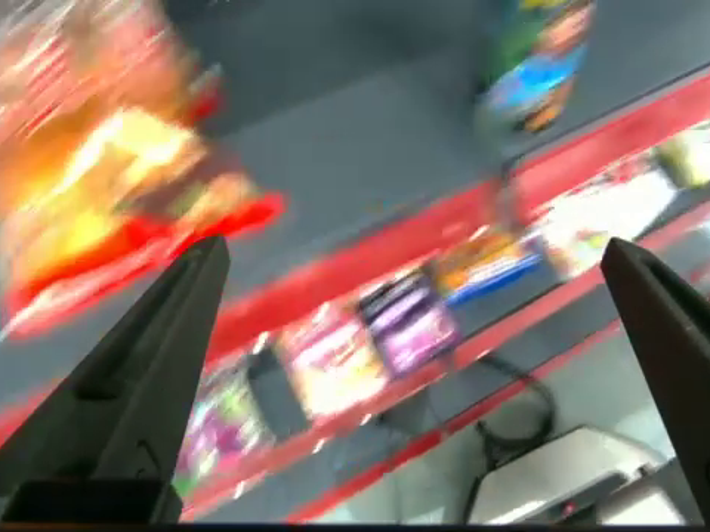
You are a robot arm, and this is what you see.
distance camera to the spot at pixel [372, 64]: 43 centimeters
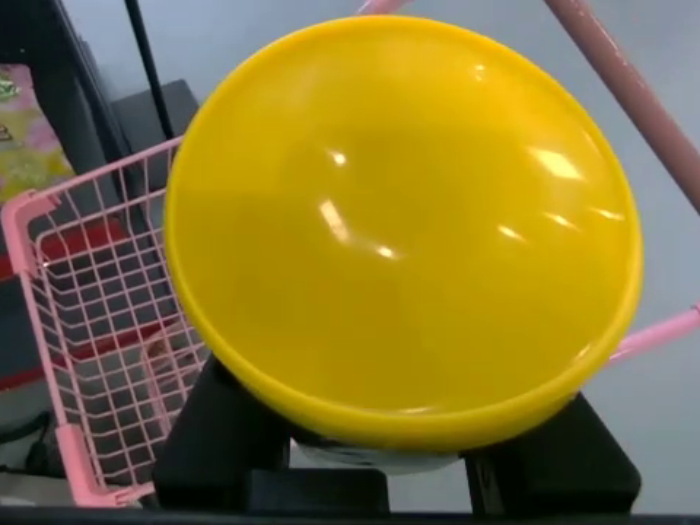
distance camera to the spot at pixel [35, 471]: 97 centimeters
